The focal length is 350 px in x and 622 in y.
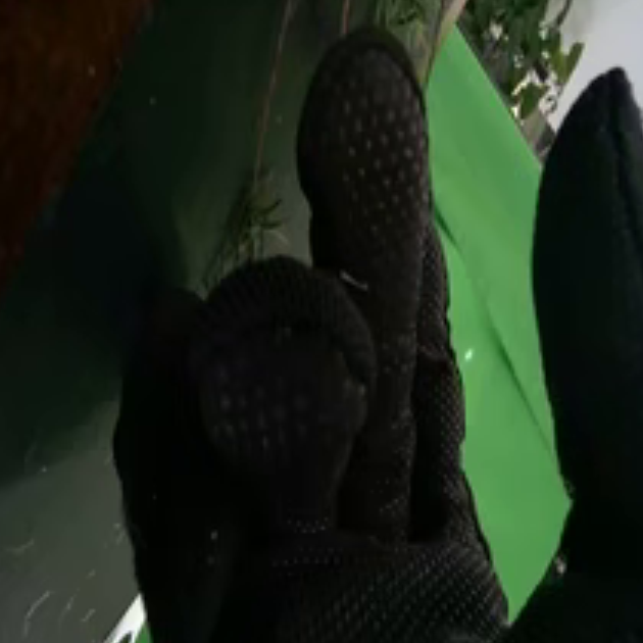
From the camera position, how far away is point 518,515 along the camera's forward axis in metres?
1.30

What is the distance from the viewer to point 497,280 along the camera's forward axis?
1.28 meters

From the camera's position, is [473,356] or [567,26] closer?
[473,356]

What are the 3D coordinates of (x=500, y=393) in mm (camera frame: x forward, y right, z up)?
(1335, 695, -157)

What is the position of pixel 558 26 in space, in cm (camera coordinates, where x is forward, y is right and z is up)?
(240.1, 165.9, 116.2)

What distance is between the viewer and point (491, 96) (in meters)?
1.23

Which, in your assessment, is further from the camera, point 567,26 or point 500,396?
point 567,26

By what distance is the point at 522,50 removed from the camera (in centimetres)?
239.6

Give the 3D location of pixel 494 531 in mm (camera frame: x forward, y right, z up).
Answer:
(1288, 650, -444)

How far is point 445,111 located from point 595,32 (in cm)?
192.6

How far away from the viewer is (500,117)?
1236 mm

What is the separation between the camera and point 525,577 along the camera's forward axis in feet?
4.21

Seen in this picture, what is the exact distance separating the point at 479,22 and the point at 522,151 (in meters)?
1.56

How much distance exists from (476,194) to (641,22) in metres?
1.95

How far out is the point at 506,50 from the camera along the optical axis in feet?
7.90

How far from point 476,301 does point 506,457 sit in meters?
0.36

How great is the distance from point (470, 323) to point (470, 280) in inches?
3.60

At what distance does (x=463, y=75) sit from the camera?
1.24m

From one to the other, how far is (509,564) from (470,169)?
840 mm

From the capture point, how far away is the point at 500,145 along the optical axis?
124.5 cm
